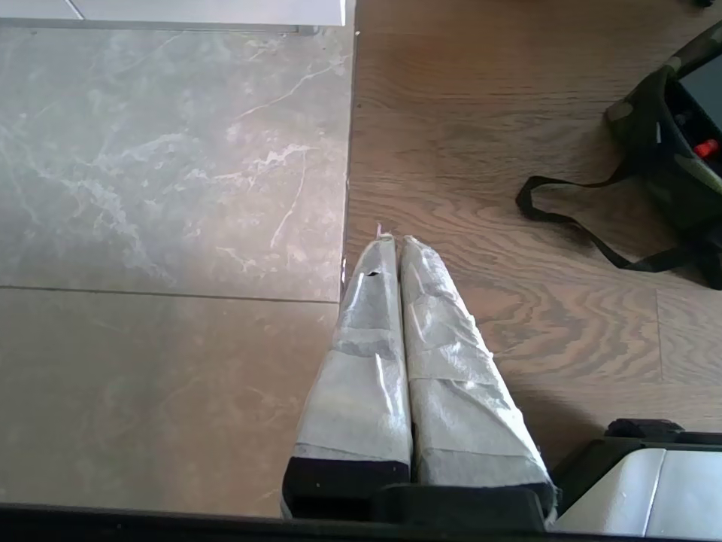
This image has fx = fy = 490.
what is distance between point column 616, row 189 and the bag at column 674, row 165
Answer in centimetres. 11.3
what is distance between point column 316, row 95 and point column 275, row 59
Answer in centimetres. 9.4
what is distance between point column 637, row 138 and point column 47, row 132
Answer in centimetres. 84.6
